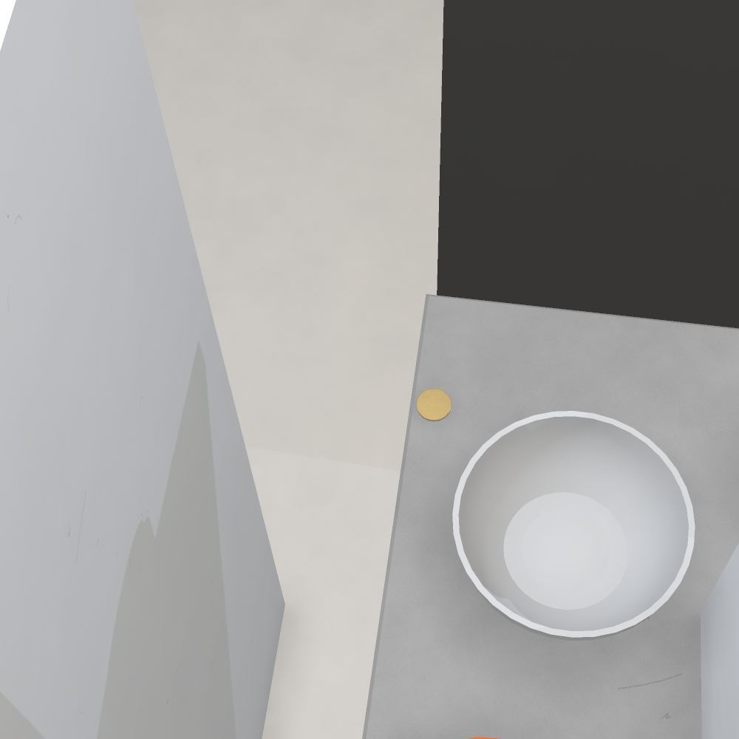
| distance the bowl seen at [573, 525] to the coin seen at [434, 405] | 9.9 centimetres |
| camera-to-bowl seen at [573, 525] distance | 78.0 centimetres |
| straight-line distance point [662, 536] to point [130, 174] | 31.6 centimetres |
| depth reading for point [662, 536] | 75.8 centimetres |
